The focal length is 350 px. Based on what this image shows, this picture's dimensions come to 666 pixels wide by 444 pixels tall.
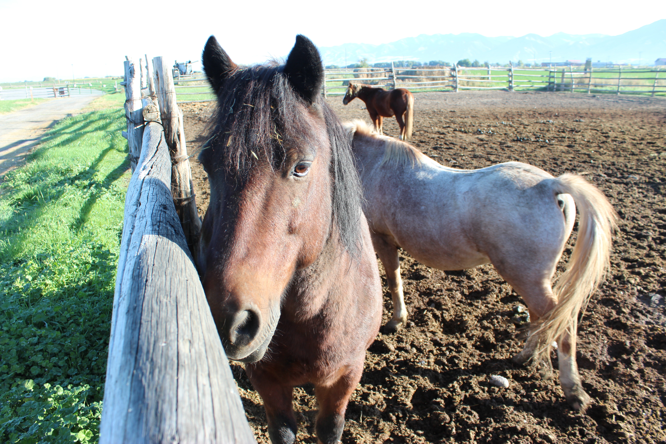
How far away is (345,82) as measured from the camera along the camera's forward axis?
3159 cm

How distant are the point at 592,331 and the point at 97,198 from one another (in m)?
6.72

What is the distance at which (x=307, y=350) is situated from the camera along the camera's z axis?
178 centimetres

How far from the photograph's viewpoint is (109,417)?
2.03ft

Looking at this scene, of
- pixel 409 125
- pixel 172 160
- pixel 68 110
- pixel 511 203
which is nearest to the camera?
pixel 172 160

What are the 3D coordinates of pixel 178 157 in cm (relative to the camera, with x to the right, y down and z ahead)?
(-107, -44, 240)

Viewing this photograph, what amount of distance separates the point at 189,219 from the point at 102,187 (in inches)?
203

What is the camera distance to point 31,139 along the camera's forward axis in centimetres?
1370

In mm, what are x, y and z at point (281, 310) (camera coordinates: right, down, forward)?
(-253, 433, 1695)

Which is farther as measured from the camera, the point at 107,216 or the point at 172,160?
the point at 107,216

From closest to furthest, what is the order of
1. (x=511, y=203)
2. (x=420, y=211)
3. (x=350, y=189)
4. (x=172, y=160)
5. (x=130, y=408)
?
(x=130, y=408), (x=350, y=189), (x=172, y=160), (x=511, y=203), (x=420, y=211)

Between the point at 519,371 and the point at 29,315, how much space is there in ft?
13.6

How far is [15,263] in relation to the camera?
12.6 feet

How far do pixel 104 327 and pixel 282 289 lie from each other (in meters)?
2.37

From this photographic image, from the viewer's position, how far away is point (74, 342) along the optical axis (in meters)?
2.67

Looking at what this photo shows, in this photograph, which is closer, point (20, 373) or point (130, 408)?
point (130, 408)

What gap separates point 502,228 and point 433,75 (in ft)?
92.7

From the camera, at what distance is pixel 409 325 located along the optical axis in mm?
3688

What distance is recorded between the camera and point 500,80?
87.2 feet

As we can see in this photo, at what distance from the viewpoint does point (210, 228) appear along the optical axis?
4.57 feet

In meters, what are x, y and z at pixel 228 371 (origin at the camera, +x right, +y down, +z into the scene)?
(-0.23, 0.34, 0.78)

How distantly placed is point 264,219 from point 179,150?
1.49 metres

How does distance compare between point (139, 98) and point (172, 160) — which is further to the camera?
point (139, 98)
